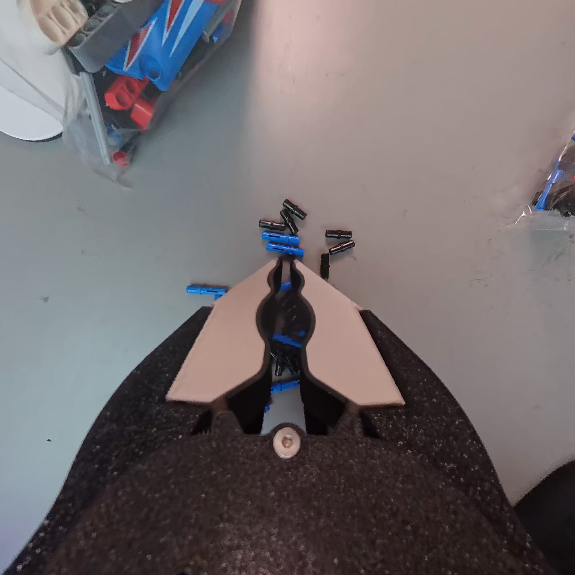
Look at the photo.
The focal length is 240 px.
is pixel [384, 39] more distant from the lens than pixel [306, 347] yes
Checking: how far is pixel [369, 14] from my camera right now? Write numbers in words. fifteen centimetres
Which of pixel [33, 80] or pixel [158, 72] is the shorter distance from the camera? pixel [33, 80]
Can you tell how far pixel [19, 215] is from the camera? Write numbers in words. fifteen centimetres
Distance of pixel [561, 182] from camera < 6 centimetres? no
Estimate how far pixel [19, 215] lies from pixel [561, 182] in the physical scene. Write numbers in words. thirty-three centimetres
